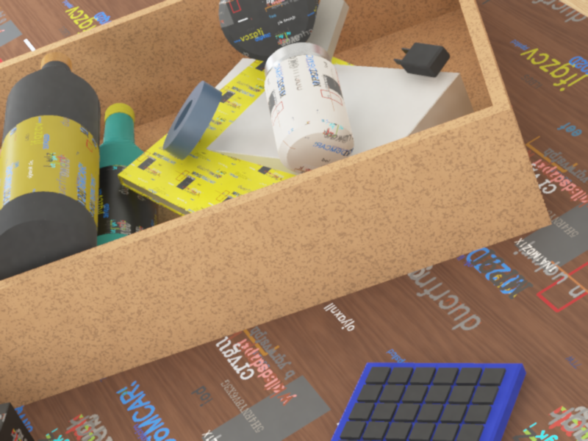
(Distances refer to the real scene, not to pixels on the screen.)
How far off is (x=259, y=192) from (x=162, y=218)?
265 mm

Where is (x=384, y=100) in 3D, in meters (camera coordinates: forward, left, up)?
(1.492, -0.079, 0.105)

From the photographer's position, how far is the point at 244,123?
1.548 m

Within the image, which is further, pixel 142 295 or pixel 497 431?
pixel 142 295

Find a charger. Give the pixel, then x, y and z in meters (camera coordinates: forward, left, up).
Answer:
(424, 59), at (1.483, -0.114, 0.140)

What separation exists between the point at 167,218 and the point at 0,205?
0.219 metres

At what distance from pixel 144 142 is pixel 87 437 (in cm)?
42.4

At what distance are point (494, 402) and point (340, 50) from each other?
591 mm

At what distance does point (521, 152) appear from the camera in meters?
1.355

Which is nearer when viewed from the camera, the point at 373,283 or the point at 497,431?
the point at 497,431

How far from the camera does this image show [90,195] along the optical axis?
1.452m

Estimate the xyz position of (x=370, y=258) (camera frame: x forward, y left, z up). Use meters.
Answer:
(1.404, -0.063, -0.031)

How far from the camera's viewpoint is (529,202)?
1383 mm

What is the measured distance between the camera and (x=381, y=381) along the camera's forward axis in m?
1.295

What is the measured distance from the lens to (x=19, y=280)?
139.6cm

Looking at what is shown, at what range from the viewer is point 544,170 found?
4.785 ft

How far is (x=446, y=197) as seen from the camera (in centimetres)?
137.4
